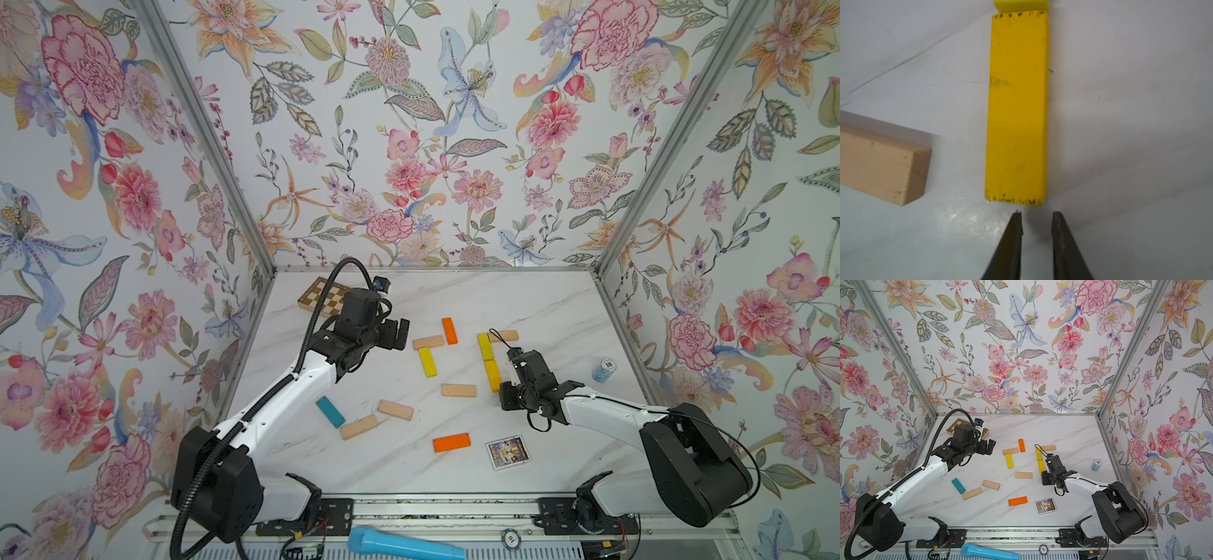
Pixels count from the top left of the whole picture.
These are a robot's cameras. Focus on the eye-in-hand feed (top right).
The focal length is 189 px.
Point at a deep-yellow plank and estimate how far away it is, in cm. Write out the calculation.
Pixel: (1016, 107)
Edges: (988, 106), (1046, 108)
Size in the image = √((1046 − 988)² + (108 − 106)²) = 58 px
Physical size ≈ 3.0 cm
Distance = focal length × physical size ÷ size in the image = 189 × 3.0 ÷ 58 = 9.8 cm
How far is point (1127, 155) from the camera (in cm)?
9.6
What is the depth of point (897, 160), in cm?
10.5
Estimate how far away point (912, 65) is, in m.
0.121
